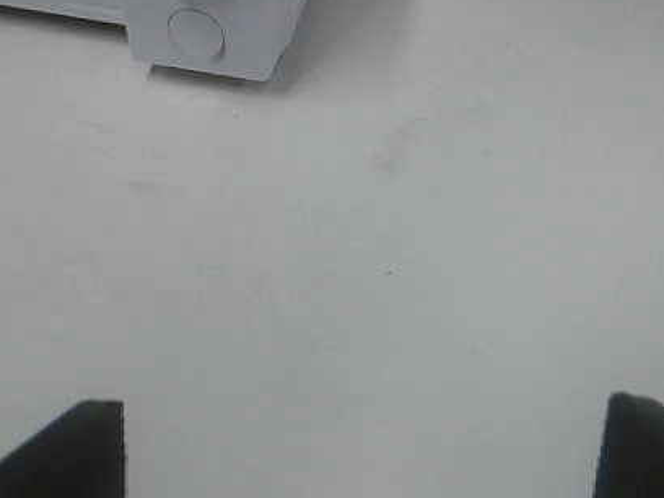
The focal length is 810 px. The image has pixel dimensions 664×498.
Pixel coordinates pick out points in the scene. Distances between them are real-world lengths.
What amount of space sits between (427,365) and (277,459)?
0.090 meters

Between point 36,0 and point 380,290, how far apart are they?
0.287m

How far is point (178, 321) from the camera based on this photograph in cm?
42.9

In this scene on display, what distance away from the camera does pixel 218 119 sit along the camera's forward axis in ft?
1.731

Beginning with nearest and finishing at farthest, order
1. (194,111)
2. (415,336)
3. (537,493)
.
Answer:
(537,493) < (415,336) < (194,111)

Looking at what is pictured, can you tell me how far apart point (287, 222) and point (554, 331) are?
16.3 centimetres

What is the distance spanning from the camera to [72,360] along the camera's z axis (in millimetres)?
413

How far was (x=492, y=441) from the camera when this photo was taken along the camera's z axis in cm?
39.0

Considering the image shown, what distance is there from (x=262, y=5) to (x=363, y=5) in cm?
15.0

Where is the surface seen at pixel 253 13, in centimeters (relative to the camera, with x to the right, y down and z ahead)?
(-4.7, -14.1, 49.0)

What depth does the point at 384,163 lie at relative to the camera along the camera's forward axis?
507 millimetres

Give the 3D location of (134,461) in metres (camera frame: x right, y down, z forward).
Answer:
(-0.091, 0.098, 0.380)

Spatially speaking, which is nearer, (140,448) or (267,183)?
(140,448)

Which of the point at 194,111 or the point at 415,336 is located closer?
the point at 415,336

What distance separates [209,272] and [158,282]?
27mm

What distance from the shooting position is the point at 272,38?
0.509 meters

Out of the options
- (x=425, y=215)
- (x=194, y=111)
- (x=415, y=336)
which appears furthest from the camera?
(x=194, y=111)

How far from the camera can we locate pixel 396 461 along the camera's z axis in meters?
0.382

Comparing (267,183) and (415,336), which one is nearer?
(415,336)

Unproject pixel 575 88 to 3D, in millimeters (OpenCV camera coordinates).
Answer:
(169, -112, 560)

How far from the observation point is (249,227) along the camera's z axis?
471 millimetres

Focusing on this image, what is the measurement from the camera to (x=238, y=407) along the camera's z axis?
0.398 m

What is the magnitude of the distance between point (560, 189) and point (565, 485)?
7.60 inches
